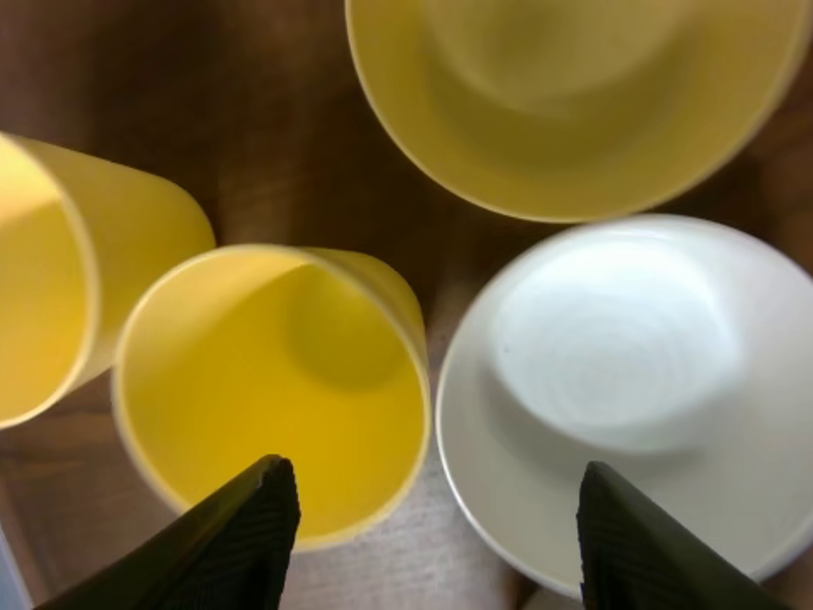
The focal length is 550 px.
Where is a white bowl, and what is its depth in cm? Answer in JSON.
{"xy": [659, 299], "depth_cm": 19.5}
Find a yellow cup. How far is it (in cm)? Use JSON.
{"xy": [41, 231], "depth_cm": 18.6}
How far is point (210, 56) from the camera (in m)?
0.20
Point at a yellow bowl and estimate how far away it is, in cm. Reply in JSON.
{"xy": [591, 163], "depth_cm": 18.3}
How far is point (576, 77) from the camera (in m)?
0.18
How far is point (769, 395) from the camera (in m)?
0.18
